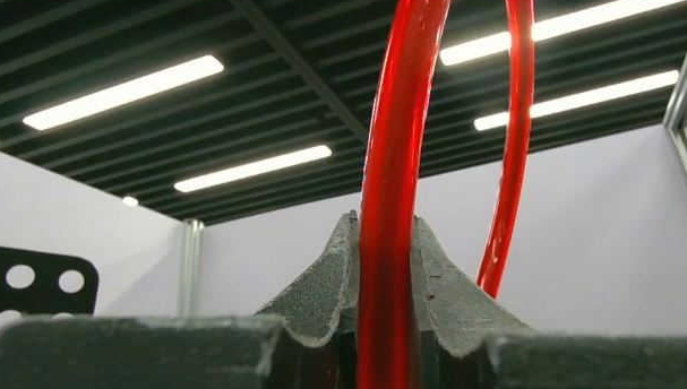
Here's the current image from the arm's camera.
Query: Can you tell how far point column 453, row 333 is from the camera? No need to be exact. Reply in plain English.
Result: Along the camera's viewing axis, point column 453, row 333 is 3 inches out.
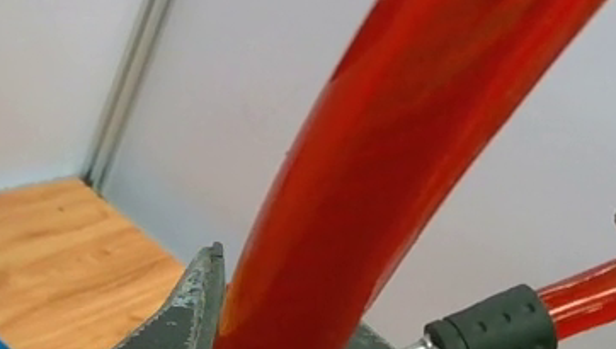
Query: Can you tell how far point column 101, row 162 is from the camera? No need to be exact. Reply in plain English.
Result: Along the camera's viewing axis, point column 101, row 162 is 42 inches out.
